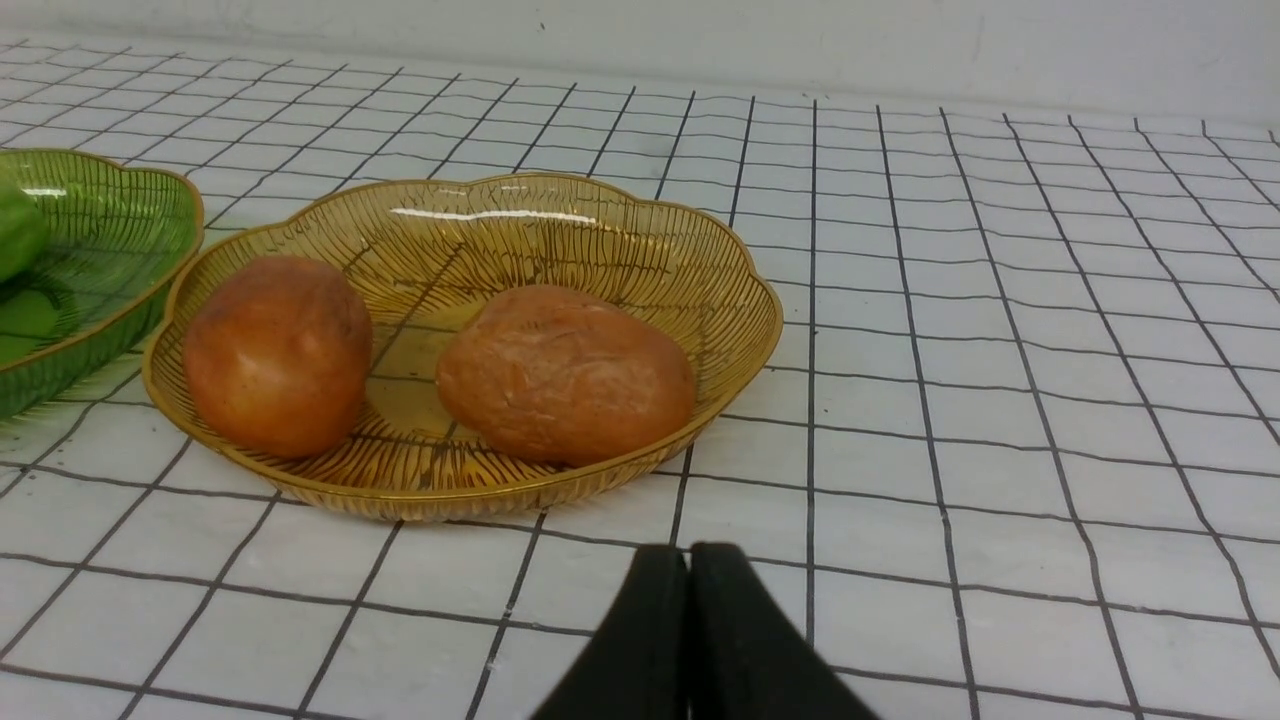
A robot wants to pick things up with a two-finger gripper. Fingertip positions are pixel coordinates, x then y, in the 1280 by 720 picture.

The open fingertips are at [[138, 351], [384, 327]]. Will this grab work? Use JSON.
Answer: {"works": true}

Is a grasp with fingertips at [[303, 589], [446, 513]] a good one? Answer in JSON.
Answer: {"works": false, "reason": "slips"}

